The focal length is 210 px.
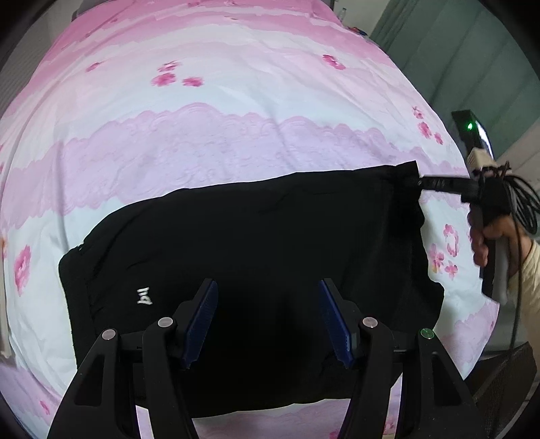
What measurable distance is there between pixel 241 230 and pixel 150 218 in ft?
0.326

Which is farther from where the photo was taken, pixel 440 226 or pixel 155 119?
pixel 440 226

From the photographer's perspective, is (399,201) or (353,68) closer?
(399,201)

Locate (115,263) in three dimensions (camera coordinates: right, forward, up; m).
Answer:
(-0.162, 0.180, -0.037)

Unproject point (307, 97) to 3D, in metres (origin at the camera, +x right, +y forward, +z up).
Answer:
(0.072, 0.304, 0.230)

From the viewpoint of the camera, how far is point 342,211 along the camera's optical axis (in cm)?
24.7

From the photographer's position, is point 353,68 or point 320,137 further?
point 353,68

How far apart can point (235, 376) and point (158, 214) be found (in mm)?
184

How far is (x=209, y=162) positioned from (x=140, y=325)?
20.3 cm

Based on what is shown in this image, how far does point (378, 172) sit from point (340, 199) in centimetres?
9.7

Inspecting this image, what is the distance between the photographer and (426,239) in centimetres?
29.6

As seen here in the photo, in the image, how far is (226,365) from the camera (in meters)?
0.168

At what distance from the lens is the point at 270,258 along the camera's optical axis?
211 millimetres

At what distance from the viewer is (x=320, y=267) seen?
0.716 feet

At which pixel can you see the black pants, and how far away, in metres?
(257,243), 0.213 metres

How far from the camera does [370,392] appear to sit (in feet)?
0.135

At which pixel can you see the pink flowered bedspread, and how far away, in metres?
(236, 142), 0.256 metres

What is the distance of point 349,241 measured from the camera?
23.6 cm

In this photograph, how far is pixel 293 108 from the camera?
29.0 cm
